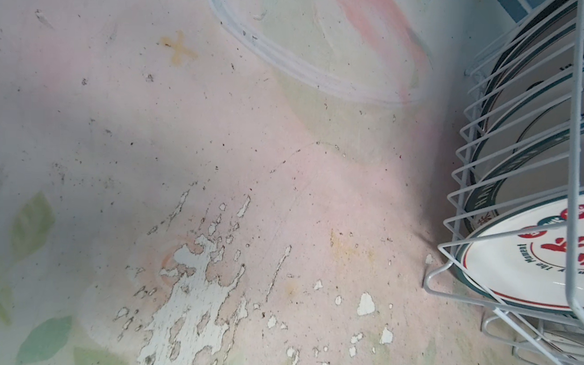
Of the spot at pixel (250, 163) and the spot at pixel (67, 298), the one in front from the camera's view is the spot at pixel (67, 298).
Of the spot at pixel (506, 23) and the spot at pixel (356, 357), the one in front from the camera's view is the spot at pixel (356, 357).
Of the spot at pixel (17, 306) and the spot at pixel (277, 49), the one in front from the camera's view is the spot at pixel (17, 306).
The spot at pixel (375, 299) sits 264 millimeters from the camera.
